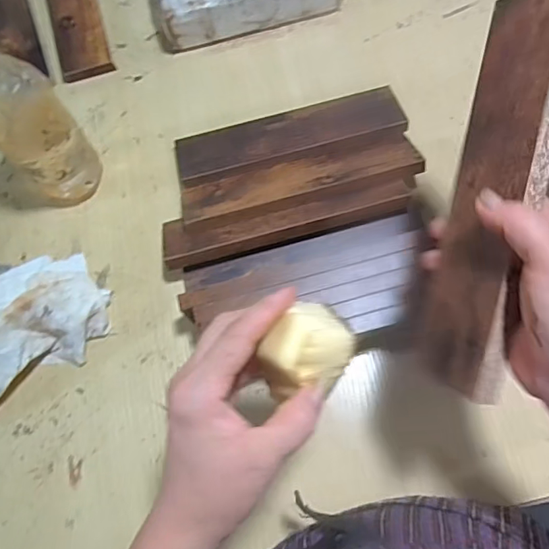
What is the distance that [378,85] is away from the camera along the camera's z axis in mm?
545

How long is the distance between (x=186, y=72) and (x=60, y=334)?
33.6 cm

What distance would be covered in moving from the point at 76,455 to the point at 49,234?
0.226 meters

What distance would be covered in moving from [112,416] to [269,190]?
26.4 cm

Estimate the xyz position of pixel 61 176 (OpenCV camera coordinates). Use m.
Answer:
(-0.205, -0.095, 0.478)

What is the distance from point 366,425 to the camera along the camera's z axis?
45.2 cm

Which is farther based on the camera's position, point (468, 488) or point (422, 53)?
point (422, 53)

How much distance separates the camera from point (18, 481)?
1.491 feet

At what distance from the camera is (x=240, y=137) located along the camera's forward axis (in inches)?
20.60

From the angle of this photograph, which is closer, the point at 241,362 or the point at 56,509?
the point at 241,362

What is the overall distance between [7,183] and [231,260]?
267 millimetres

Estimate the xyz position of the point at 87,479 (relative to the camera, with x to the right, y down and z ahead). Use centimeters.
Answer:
(-17.1, 18.8, 45.9)

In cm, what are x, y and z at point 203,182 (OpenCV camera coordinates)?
(-7.4, -9.6, 51.6)

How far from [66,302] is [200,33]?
334 mm

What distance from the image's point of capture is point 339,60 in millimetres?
569

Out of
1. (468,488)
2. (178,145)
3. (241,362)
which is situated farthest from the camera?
(178,145)

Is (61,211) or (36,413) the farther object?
(61,211)

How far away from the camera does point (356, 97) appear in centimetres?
53.4

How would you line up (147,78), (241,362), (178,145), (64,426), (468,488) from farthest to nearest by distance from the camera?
(147,78) → (178,145) → (64,426) → (468,488) → (241,362)

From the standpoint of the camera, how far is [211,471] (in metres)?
0.252

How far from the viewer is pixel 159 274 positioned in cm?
50.6

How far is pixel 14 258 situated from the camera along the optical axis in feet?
1.720

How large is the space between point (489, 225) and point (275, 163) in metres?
0.295
